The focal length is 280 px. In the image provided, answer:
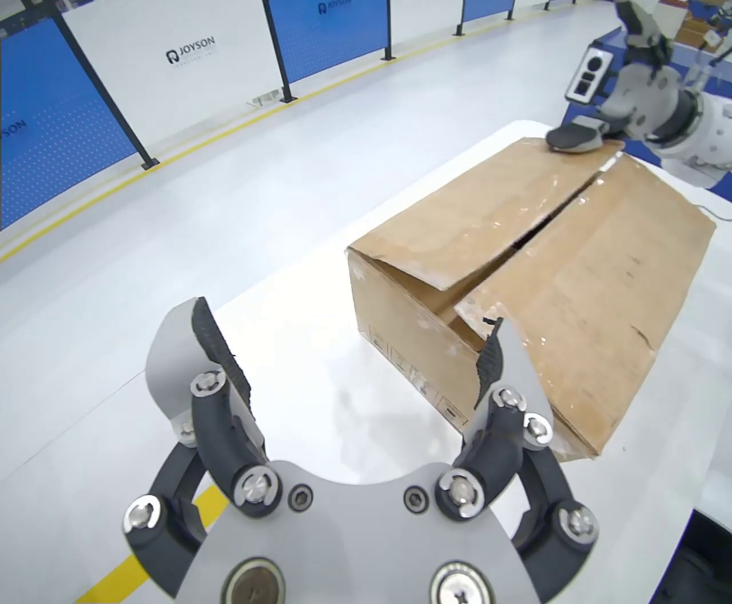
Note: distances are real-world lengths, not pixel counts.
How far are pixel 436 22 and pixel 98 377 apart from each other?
4615 mm

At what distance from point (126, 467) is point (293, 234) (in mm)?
1224

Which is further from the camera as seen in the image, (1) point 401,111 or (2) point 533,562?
(1) point 401,111

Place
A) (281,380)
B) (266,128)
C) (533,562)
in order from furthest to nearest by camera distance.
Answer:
(266,128) > (281,380) > (533,562)

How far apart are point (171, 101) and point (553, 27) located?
15.367 ft

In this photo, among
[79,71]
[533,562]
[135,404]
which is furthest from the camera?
[79,71]

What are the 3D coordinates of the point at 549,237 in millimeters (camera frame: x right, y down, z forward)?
(172, -60, 235)

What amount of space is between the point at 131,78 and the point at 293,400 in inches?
104.04

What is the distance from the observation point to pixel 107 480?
2.948 ft

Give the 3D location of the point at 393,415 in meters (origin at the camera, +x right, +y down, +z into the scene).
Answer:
(0.046, 0.130, 0.324)

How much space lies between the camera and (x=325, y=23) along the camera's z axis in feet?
7.62

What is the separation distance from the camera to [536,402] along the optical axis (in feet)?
0.28

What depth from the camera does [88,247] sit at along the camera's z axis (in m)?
1.62

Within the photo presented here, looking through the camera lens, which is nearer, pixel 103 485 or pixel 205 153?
pixel 103 485

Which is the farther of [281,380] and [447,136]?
[447,136]

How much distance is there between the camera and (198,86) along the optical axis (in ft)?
6.65

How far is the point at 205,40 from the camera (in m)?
1.88

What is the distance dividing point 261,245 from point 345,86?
218.6cm

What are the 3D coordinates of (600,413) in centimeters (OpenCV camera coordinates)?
(15.1, 6.6, 15.9)

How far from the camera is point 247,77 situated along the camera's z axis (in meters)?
2.21

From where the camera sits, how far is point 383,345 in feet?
1.11

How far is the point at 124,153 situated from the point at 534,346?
2837 mm

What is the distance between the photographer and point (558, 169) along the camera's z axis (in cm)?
28.0
